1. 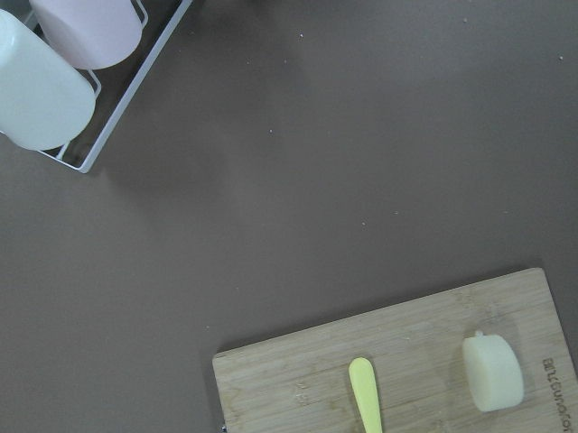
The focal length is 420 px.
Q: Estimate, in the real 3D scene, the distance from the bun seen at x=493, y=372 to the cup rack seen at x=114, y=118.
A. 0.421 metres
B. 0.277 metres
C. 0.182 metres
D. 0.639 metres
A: A. 0.421 metres
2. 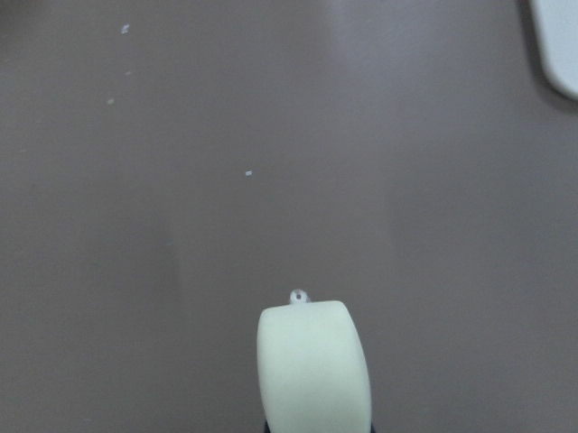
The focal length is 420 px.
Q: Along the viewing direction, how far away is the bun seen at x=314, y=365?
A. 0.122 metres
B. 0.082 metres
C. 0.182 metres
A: A. 0.122 metres
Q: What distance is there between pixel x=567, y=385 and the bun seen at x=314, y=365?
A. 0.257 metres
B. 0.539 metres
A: A. 0.257 metres
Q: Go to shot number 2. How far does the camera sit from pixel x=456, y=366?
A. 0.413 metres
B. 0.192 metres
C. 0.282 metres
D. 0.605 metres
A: C. 0.282 metres
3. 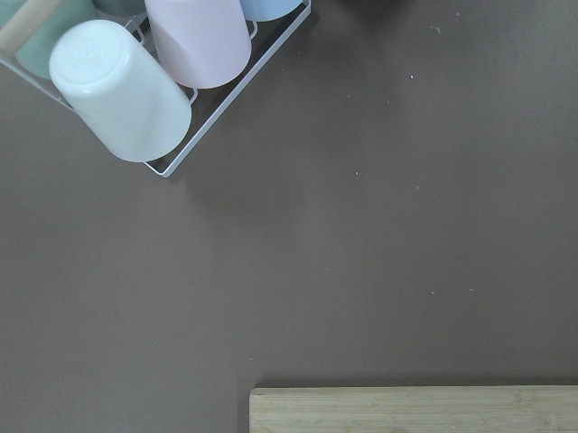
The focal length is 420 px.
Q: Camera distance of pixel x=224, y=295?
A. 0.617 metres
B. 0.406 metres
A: B. 0.406 metres
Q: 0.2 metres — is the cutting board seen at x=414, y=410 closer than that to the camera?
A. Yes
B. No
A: B. No
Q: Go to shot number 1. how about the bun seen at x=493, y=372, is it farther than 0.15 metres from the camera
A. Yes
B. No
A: A. Yes
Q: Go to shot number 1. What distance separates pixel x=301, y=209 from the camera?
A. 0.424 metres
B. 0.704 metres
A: A. 0.424 metres
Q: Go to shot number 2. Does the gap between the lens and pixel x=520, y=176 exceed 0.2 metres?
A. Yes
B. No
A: A. Yes
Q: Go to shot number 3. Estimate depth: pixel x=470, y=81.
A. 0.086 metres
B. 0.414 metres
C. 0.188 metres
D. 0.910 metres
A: B. 0.414 metres
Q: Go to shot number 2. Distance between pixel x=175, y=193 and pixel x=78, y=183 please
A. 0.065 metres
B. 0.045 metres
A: A. 0.065 metres
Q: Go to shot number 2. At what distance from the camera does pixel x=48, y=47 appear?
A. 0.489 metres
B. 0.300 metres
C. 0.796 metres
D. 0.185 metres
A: B. 0.300 metres
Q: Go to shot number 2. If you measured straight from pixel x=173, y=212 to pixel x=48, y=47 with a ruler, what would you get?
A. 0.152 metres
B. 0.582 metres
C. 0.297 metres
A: A. 0.152 metres
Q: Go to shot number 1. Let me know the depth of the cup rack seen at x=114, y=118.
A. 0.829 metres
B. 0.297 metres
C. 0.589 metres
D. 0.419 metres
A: D. 0.419 metres
